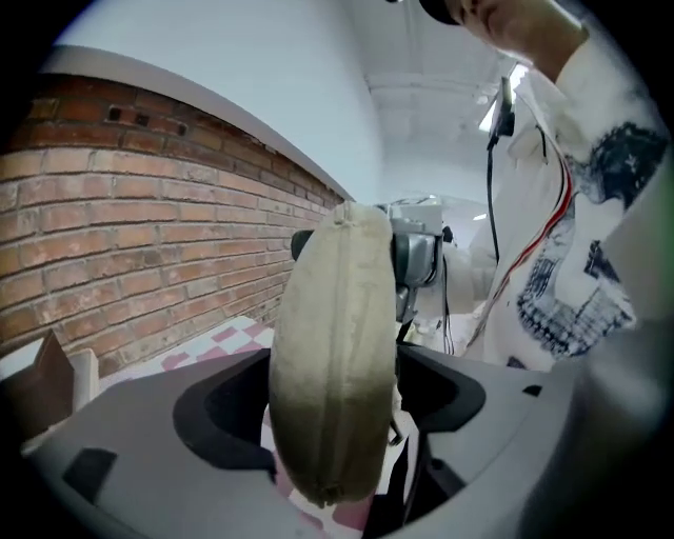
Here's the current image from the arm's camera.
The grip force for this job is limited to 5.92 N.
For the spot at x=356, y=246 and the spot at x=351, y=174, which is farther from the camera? The spot at x=351, y=174
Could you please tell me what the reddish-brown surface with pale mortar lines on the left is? It is a brick wall.
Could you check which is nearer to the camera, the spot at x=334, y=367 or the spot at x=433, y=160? The spot at x=334, y=367
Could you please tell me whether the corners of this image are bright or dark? The corners of the image are dark.
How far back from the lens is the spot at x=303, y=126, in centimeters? Around 49.9 centimetres
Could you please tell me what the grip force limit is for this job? 5.92 N
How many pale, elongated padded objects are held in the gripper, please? Just one.
